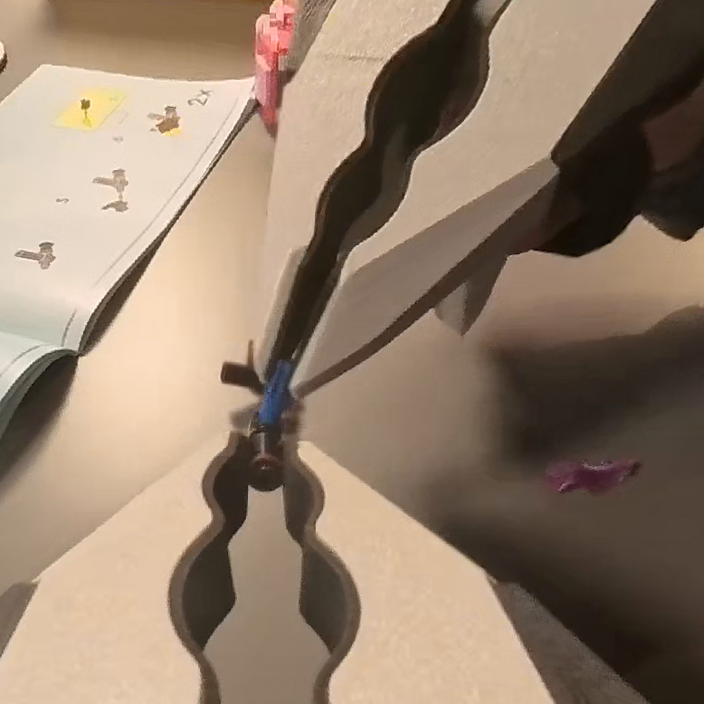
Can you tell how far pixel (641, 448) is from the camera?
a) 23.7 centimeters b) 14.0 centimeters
a
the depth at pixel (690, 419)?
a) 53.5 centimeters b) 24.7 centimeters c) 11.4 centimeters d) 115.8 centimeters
b
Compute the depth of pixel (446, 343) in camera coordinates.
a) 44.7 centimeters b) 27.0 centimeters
b
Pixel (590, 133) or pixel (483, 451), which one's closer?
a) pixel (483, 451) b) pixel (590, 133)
b
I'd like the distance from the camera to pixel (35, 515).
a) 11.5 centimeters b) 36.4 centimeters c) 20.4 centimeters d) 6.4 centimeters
c
